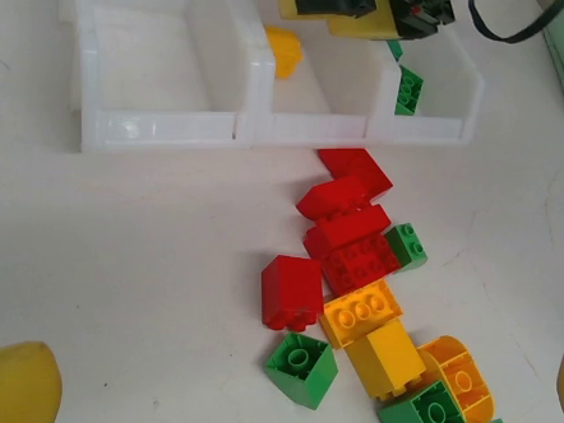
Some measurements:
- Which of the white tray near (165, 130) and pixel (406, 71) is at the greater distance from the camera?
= pixel (406, 71)
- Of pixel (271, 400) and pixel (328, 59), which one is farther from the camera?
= pixel (328, 59)
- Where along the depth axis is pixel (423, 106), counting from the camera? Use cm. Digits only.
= 52.7
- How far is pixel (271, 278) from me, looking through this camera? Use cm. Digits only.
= 33.9
